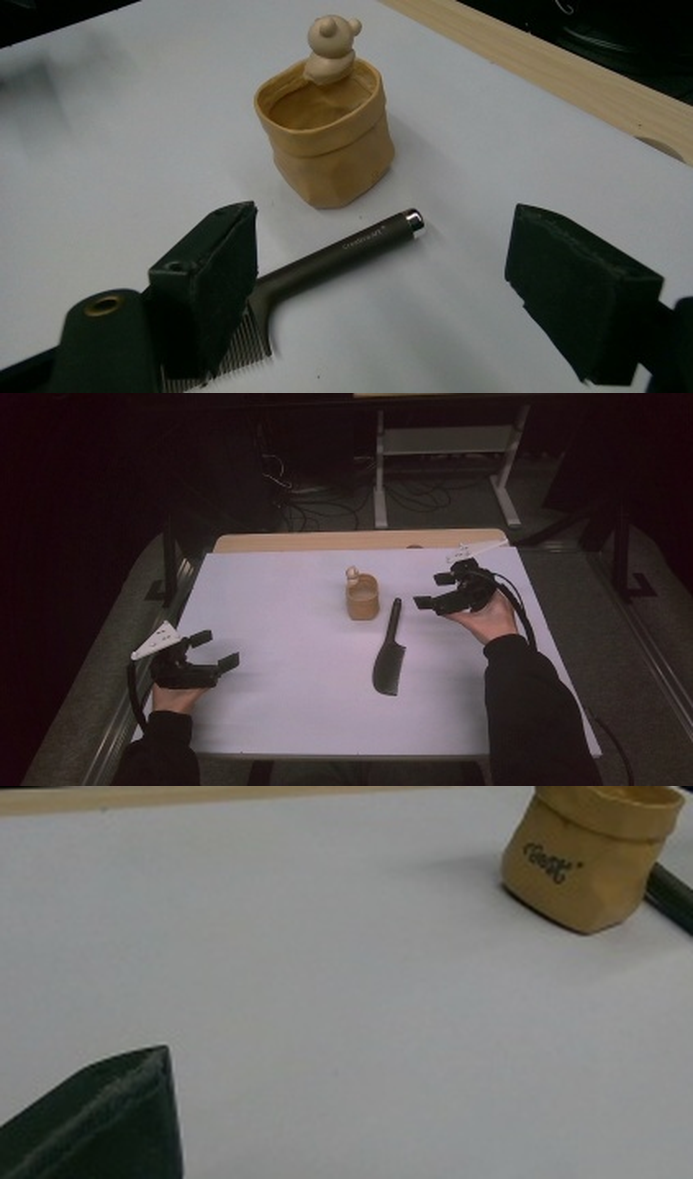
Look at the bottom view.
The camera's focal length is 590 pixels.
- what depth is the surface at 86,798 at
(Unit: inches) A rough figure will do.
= 16
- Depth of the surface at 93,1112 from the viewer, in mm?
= 66
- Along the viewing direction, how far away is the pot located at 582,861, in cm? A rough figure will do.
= 31
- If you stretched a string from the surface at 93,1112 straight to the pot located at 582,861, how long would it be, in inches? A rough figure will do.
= 12
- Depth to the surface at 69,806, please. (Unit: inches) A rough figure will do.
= 15
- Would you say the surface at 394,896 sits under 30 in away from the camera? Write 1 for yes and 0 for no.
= 1
